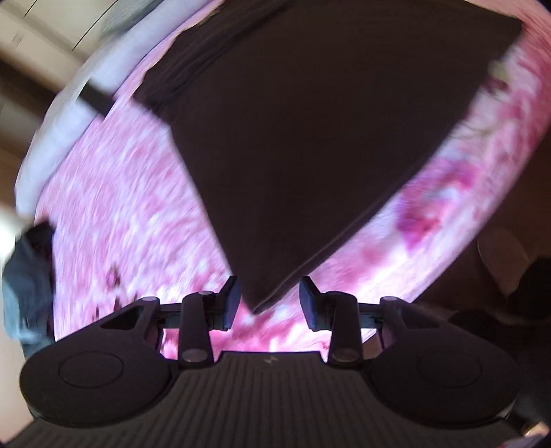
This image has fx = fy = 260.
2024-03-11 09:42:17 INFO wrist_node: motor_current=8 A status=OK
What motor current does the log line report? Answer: The log line reports a motor current of 8 A.
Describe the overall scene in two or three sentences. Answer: A dark piece of cloth, probably a garment, lies spread over a pink and white patterned cover that looks like a bedspread. A black two-jawed gripper reaches in from the bottom edge, with its tips near the narrow end of the cloth. The surroundings are blurry, with a pale, patchy area at the upper left and a dark area at the lower right.
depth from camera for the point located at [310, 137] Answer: The point located at [310, 137] sits about 0.245 meters away.
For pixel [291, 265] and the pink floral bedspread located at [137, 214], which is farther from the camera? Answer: The pink floral bedspread located at [137, 214] is further.
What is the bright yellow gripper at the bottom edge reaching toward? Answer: The gripper is black, not yellow; it's reaching toward the dark cloth.
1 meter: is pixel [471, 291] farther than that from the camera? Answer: no
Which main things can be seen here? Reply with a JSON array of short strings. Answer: ["dark cloth", "pink and white patterned cover", "black gripper"]
